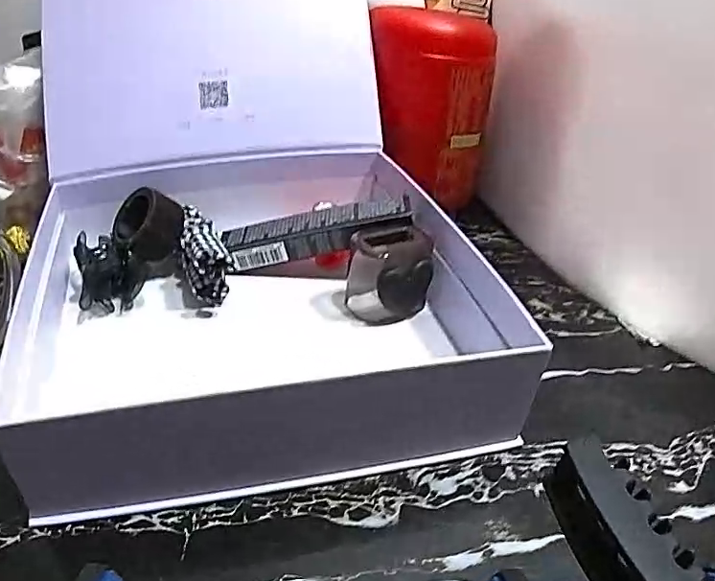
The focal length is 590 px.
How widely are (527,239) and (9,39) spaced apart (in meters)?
0.511

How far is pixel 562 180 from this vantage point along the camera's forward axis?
38.3 centimetres

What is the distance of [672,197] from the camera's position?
31.8 cm

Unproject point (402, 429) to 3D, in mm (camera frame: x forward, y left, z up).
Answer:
(236, -19, -56)

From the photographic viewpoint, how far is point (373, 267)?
12.32 inches

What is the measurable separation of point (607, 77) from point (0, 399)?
36.3cm

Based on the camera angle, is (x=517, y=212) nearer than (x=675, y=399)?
No

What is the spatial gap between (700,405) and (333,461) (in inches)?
9.04

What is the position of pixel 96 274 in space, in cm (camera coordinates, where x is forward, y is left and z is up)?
(31.3, 14.7, 1.4)

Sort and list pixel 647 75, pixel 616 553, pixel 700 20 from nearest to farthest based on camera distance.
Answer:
pixel 616 553 → pixel 700 20 → pixel 647 75

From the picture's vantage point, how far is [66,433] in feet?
0.605

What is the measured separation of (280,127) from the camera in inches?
15.19

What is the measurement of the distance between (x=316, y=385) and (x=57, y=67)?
0.292 meters

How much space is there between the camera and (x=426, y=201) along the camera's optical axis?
1.137 ft

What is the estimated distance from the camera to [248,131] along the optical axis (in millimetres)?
380

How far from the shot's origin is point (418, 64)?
39.1 cm

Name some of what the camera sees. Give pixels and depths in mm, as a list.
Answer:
- open white box (263, 422): 210 mm
- smoky clip (387, 273): 313 mm
- checkered clip (205, 259): 314 mm
- red canister (435, 105): 405 mm
- long dark box (320, 230): 345 mm
- white board (703, 134): 289 mm

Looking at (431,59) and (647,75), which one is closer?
(647,75)
